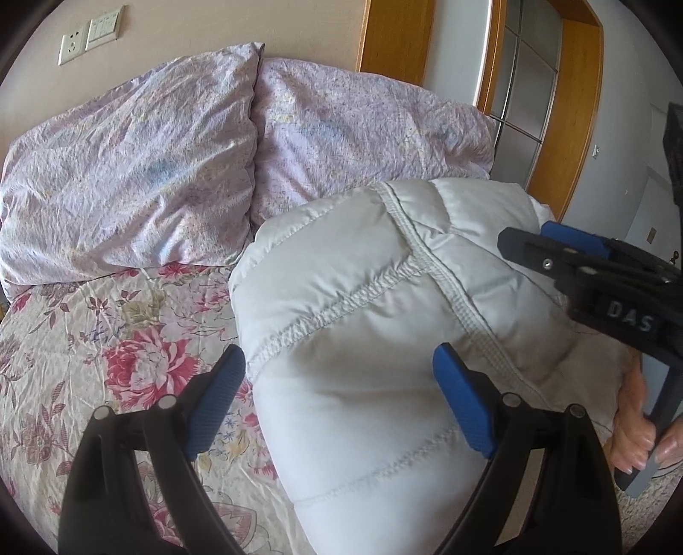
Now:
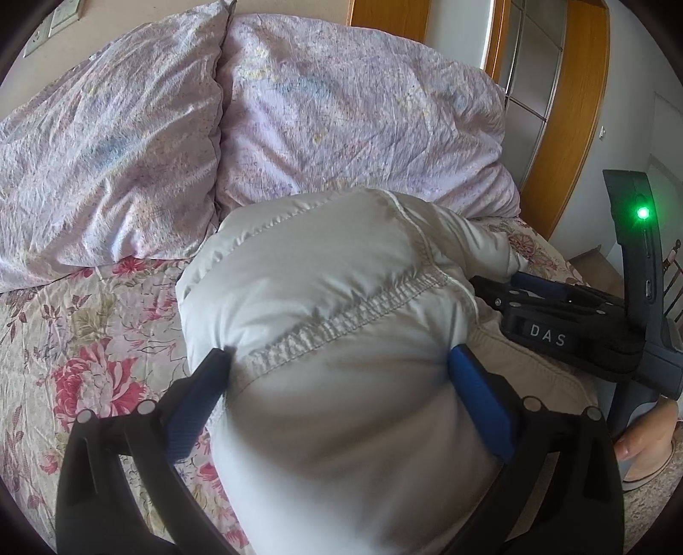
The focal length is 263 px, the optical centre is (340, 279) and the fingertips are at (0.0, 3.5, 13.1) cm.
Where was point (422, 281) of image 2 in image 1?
[403, 271]
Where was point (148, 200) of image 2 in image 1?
[198, 216]
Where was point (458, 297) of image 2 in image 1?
[433, 284]
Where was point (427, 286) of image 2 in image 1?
[405, 276]
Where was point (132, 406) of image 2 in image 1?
[187, 375]
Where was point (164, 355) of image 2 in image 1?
[214, 336]
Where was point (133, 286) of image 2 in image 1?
[181, 285]
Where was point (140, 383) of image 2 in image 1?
[194, 357]
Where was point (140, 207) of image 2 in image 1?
[190, 222]
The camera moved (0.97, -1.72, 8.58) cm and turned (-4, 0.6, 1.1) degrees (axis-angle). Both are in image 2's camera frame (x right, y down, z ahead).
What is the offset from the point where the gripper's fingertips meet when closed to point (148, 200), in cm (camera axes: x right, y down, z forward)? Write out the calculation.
In image 1: (198, 216)
Lens distortion: too large to triangulate
Depth by eye ~ 22.5 cm
Right of the camera ~ -21.3 cm
Down from the camera ~ -8.8 cm
Offset = (right, down, depth) - fingertips = (-21.3, -8.8, 22.5) - (0.0, 3.5, 13.1) = (-21.3, -12.3, 9.4) cm
If I closed now, would that point be between the fingertips? no
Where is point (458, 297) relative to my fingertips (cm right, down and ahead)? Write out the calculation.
In image 1: (433, 284)
Lens distortion: too large to triangulate
Depth by eye ~ 11.3 cm
Right of the camera ~ 5.5 cm
Down from the camera ~ 0.8 cm
Offset = (right, down, depth) - fingertips = (5.5, 0.8, 11.3) - (0.0, 3.5, 13.1) = (5.5, -2.7, -1.8) cm
If I closed now, would that point be between the fingertips? no
